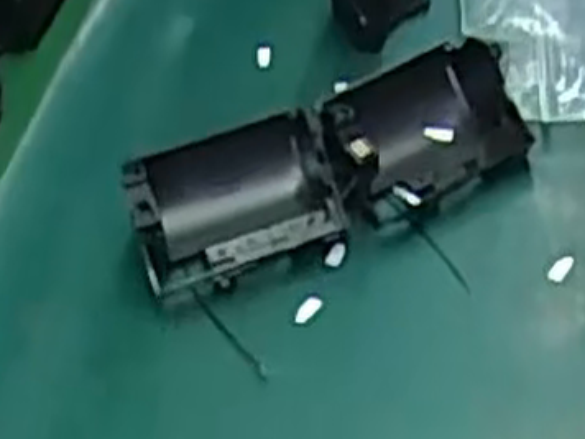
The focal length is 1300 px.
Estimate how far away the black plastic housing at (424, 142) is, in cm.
48.1
